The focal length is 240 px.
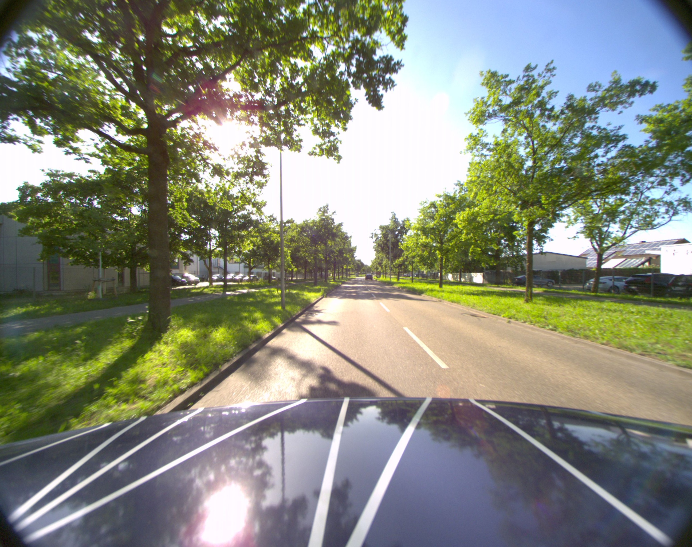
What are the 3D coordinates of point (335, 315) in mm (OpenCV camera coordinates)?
(-458, 1586, 9866)

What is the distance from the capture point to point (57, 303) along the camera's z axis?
38.3 ft

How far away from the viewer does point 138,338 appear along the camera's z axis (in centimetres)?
547

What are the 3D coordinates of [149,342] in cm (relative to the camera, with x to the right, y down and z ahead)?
(-433, 144, 532)

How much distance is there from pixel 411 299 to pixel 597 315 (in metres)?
8.74

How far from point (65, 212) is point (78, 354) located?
20874mm

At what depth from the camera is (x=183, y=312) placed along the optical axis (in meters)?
9.54

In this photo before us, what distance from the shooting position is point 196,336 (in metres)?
6.13

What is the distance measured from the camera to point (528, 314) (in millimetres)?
8215

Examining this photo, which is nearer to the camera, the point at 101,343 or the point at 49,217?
the point at 101,343

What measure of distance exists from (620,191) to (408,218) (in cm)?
3685

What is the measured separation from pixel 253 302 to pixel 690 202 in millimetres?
24440

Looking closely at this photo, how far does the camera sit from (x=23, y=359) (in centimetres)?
443

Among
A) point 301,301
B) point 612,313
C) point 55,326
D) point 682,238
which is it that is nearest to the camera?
point 55,326

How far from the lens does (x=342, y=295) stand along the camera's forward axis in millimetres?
19331

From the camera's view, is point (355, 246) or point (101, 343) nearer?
point (101, 343)

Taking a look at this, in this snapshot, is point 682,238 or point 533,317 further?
point 682,238

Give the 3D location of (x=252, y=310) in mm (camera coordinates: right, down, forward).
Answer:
(-3951, 1431, 10111)

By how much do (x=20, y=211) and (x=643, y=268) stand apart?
68.2 meters

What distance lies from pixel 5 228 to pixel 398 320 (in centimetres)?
3533

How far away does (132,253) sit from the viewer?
60.1 ft

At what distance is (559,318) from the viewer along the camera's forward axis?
26.1ft

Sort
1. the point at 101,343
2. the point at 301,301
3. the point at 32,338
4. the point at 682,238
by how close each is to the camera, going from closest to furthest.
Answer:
the point at 101,343
the point at 32,338
the point at 301,301
the point at 682,238
